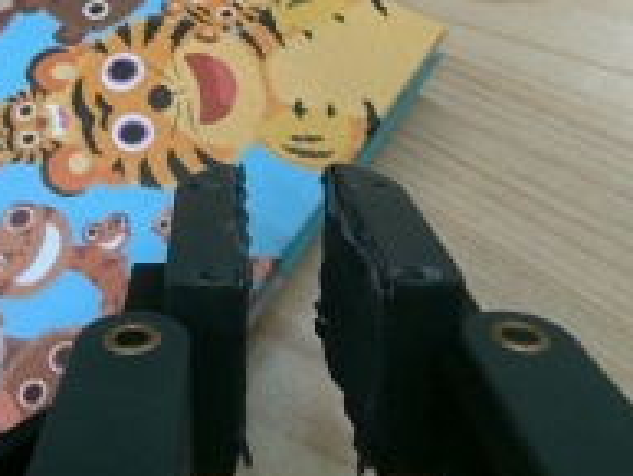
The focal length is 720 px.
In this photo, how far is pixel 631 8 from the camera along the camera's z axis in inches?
7.04

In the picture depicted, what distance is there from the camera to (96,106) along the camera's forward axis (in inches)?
5.22

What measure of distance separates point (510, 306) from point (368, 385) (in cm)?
6.9

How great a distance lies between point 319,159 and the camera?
0.425ft

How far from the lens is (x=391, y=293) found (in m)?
0.07

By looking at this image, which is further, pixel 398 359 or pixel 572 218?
pixel 572 218

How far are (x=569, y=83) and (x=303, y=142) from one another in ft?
0.23

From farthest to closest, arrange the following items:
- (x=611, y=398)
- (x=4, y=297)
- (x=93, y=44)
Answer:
(x=93, y=44)
(x=4, y=297)
(x=611, y=398)

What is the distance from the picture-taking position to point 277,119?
0.13 metres

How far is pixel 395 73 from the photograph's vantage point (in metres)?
0.14

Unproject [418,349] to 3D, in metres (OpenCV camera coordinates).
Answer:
(0.010, 0.011, 0.075)

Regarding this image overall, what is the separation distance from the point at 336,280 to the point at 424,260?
0.054 ft

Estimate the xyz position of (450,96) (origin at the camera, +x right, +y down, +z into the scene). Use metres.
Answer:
(0.030, -0.032, 0.164)

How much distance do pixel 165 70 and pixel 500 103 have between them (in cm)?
7.5

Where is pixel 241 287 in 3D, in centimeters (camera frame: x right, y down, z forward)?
(-0.8, 0.5, 7.3)

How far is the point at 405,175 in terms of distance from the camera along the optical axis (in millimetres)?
154

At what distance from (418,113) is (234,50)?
0.148 feet

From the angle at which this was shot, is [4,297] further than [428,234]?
Yes

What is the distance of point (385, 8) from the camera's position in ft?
0.48

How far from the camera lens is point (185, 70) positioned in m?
0.14

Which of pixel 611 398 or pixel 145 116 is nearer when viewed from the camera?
pixel 611 398

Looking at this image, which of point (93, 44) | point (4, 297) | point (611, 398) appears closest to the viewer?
point (611, 398)
